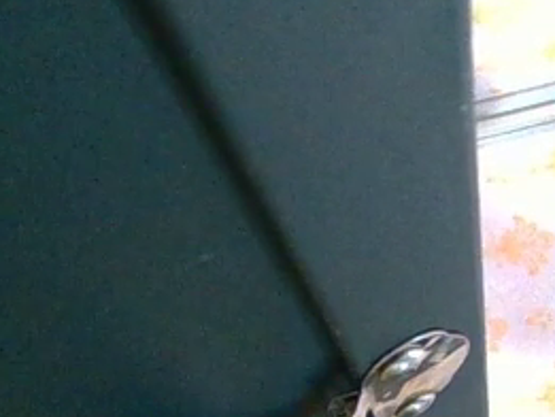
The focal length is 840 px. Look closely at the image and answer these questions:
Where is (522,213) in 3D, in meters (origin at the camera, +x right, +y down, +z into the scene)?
(0.227, 0.006, 0.791)

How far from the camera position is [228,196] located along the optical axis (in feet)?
0.20

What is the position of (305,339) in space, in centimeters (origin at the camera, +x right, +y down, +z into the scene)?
(0.3, 1.3, 8.5)

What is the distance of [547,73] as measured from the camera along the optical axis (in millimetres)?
793

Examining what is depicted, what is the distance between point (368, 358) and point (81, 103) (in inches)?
2.22

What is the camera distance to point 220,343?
3.04 inches

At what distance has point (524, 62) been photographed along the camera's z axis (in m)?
0.78

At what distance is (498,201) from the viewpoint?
0.80 metres

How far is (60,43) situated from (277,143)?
1.9 cm

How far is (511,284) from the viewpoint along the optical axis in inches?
30.13

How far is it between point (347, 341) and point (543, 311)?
70.2 cm

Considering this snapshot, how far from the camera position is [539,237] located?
0.78m

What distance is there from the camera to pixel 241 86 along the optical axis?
0.180 feet

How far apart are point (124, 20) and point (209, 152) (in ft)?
0.04

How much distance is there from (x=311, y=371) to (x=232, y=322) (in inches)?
0.75

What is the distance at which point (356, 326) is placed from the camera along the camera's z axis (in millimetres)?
88

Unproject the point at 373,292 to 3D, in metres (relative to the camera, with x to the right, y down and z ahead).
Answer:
(0.010, 0.009, 0.084)
